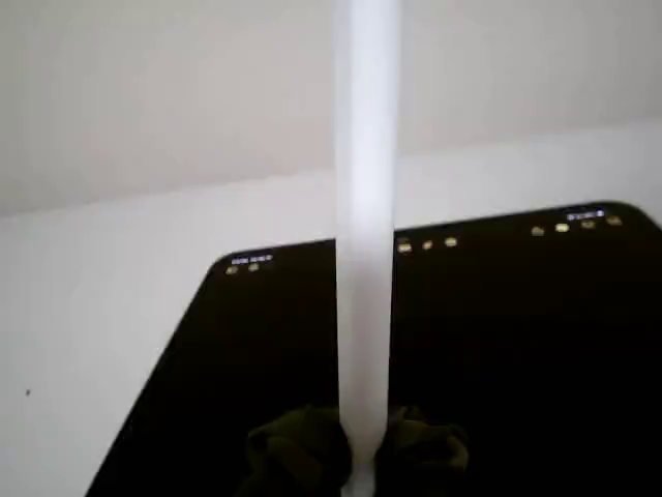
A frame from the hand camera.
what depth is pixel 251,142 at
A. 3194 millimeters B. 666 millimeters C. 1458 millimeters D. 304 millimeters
D
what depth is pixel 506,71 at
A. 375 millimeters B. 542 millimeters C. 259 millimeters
C
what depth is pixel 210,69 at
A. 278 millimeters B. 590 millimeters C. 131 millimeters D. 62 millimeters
A
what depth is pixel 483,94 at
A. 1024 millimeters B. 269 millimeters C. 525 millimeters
B
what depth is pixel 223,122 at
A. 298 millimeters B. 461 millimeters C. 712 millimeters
A
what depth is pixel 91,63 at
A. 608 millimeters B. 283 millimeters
B
